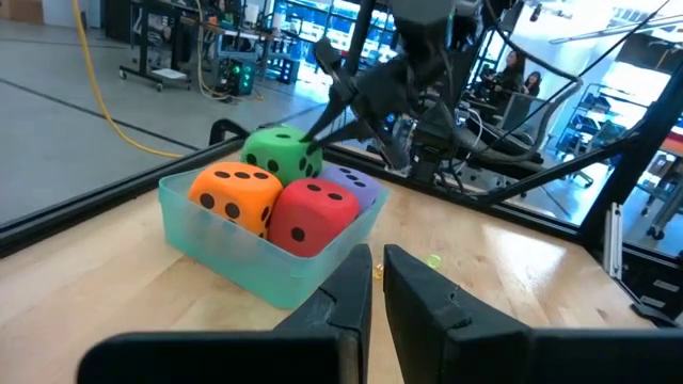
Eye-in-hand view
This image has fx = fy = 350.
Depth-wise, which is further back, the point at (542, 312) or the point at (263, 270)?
The point at (542, 312)

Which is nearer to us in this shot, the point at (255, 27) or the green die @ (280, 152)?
The green die @ (280, 152)

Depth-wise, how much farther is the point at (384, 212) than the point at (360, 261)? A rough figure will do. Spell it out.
Four hundred ninety-nine millimetres

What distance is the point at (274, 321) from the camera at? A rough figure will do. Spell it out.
Three hundred eleven millimetres

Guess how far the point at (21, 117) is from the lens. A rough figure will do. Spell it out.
Two thousand five hundred forty-three millimetres

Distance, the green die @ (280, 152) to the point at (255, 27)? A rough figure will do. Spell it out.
Five thousand two hundred ninety-nine millimetres

